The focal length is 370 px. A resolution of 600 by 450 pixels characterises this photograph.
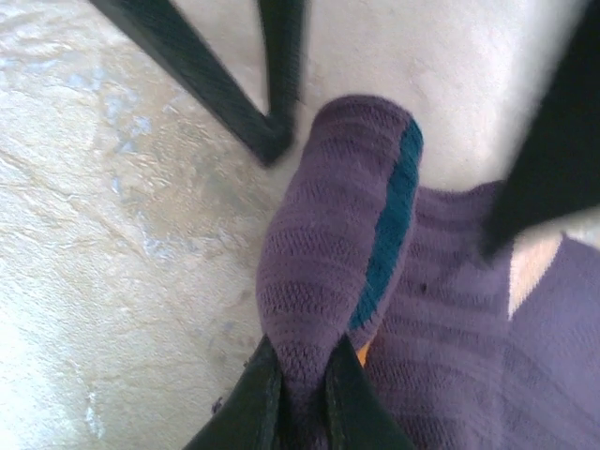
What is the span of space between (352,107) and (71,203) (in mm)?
80

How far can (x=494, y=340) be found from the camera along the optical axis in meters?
0.121

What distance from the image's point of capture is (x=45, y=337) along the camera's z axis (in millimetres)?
89

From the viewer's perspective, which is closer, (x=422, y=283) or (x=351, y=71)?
(x=422, y=283)

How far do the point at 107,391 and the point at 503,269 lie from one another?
0.127 m

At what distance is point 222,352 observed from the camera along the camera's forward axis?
10.2cm

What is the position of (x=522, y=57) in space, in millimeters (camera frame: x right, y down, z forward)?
(114, -84, 185)

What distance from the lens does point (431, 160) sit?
0.146 meters

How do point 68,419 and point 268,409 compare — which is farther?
point 68,419

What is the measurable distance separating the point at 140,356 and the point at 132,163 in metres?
0.054

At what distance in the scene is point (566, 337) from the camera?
135mm

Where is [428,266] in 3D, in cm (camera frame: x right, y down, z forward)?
(4.3, 1.4, 12.0)

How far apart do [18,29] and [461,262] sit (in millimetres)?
154

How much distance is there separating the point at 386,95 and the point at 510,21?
0.333 ft

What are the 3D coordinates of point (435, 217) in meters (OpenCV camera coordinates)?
(0.048, -0.002, 0.129)

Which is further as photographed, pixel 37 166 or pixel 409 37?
pixel 409 37

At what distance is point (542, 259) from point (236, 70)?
0.131 metres

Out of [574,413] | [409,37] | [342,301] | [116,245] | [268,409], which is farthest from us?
[409,37]

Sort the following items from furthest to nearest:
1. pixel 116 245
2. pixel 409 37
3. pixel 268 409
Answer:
pixel 409 37
pixel 116 245
pixel 268 409

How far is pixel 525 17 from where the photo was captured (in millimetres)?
196

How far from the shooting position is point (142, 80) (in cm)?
11.5

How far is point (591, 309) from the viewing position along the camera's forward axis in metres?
0.142

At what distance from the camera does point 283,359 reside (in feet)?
0.242
